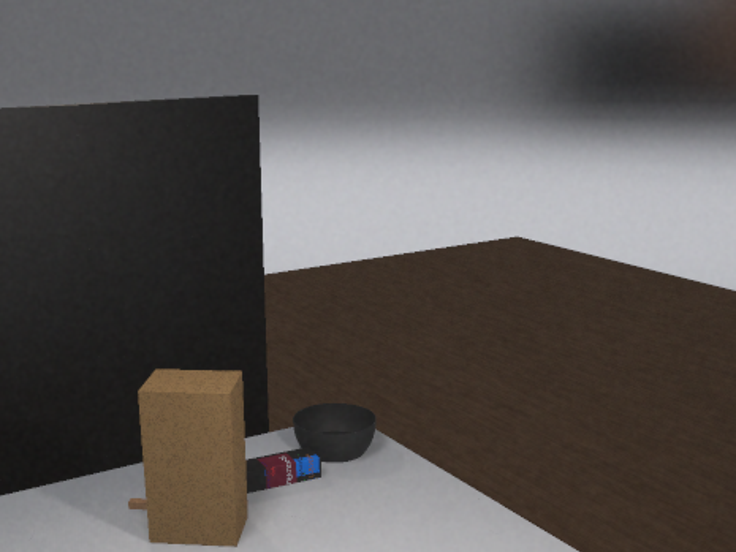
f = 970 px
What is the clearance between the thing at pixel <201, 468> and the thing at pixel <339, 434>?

roughly 164mm

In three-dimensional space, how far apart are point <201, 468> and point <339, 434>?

roughly 347mm

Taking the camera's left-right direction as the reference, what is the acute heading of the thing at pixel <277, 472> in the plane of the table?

roughly 28 degrees

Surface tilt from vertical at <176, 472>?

roughly 0 degrees

